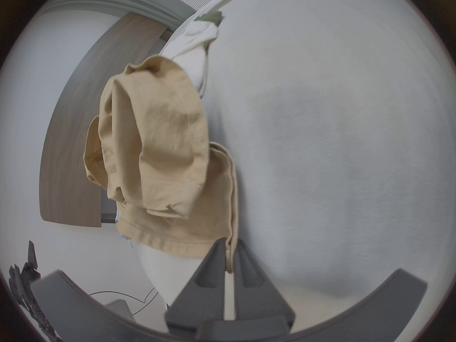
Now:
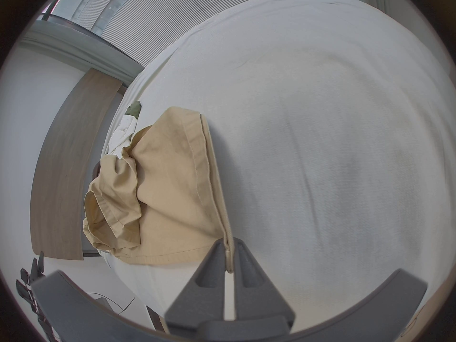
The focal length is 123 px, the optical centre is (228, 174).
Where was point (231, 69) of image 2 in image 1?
out of view
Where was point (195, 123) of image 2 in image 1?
moved
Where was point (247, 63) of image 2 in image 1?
out of view
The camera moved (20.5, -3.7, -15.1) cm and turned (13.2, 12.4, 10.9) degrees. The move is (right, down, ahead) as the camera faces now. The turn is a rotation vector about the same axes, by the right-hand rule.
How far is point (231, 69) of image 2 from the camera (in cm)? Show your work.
In image 1: out of view, so can't triangulate
Estimated depth ≈ 17.0 cm
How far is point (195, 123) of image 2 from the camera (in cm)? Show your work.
In image 1: it moved, so can't triangulate
Estimated depth ≈ 10.8 cm
